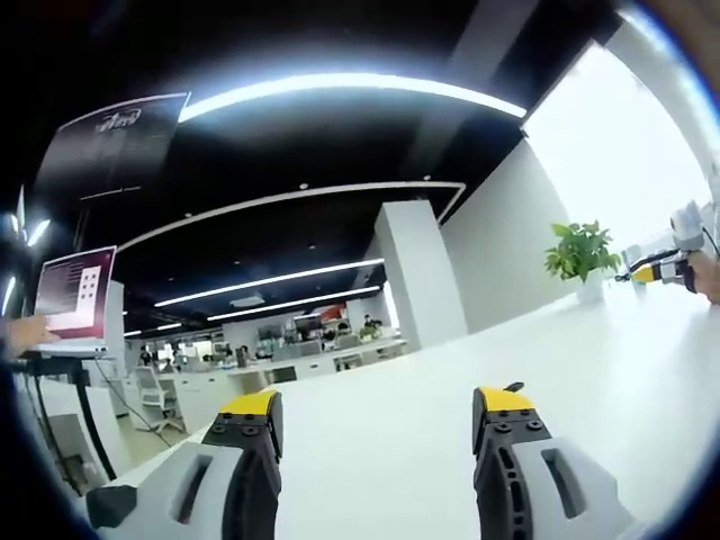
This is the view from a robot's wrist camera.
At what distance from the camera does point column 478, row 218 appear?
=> 3.0 meters.
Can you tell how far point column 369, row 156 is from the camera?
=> 2.3 meters.
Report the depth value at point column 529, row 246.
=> 2.2 meters.
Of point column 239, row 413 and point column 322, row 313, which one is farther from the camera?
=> Point column 322, row 313.
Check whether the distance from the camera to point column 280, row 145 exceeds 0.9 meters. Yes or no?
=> Yes.
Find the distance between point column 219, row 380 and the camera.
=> 1.9 meters.
